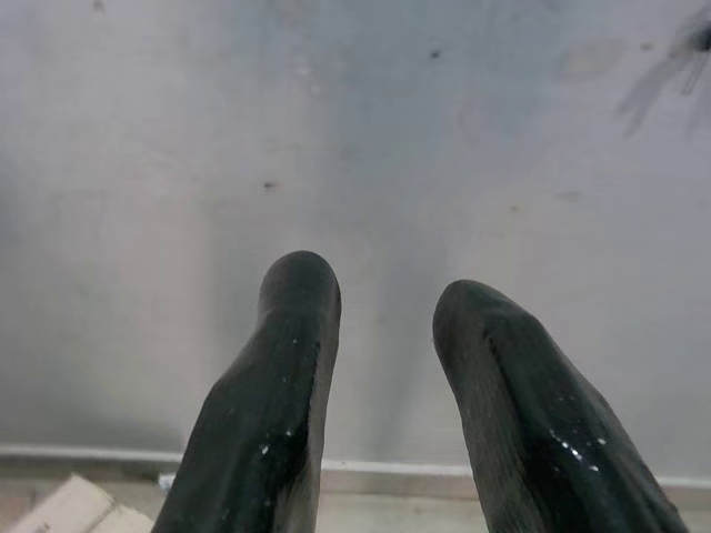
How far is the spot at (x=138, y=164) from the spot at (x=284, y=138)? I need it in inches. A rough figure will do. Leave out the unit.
7
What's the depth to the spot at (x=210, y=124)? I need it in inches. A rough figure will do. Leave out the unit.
21
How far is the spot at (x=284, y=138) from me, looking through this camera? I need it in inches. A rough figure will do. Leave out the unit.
22
